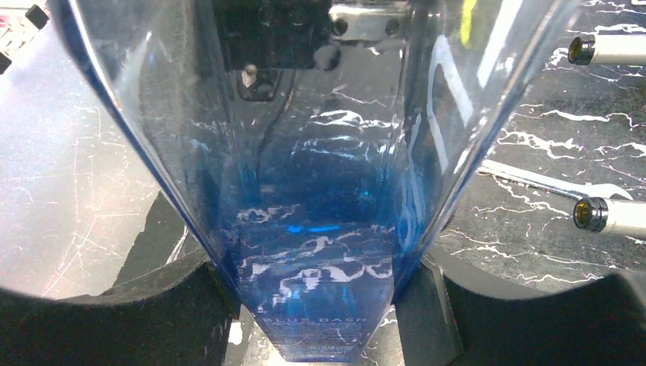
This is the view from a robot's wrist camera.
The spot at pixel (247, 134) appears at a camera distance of 6.8 cm.
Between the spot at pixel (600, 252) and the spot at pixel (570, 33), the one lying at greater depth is the spot at pixel (570, 33).
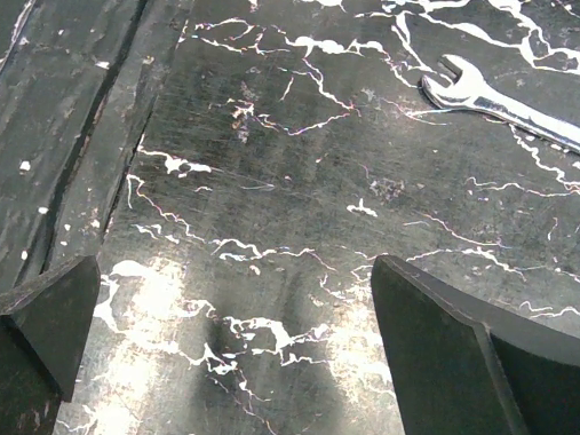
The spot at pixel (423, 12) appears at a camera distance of 30.9 cm.
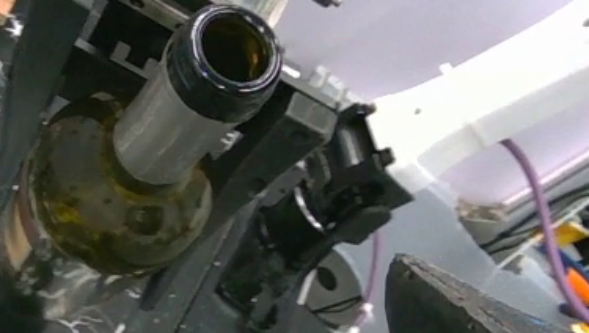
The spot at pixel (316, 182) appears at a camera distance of 54.7 cm.
